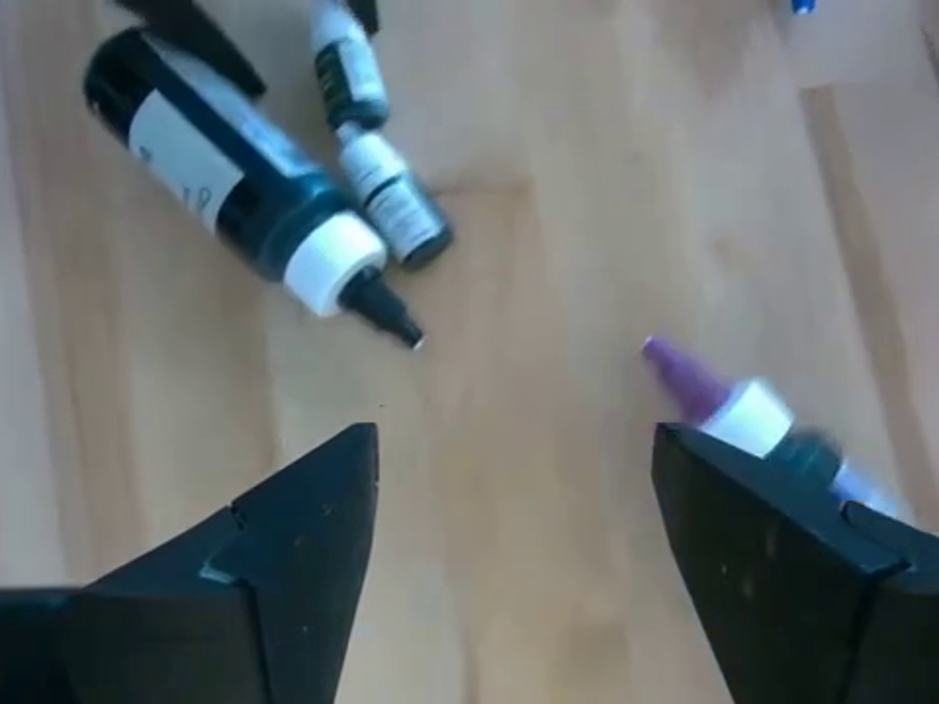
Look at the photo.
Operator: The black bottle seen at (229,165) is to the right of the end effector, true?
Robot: no
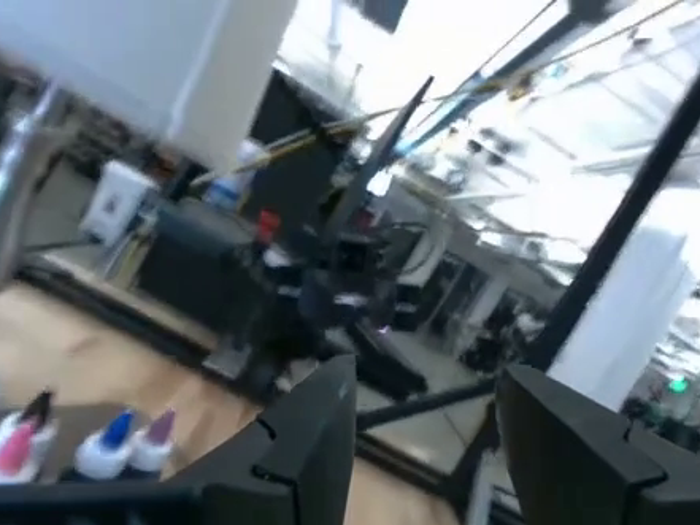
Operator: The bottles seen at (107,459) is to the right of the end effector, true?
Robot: no
